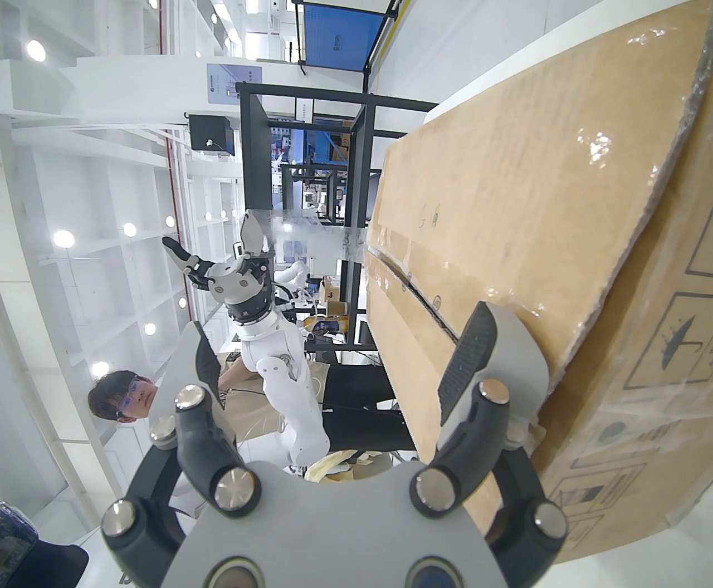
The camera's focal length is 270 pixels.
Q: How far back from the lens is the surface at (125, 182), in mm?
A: 3858 mm
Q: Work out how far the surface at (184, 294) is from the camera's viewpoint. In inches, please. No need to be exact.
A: 205 in
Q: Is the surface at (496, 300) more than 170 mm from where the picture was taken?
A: no
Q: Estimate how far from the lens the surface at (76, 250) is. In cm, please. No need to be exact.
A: 306 cm
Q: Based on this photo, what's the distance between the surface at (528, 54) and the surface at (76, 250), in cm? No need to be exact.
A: 449 cm
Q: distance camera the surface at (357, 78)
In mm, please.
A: 3101 mm
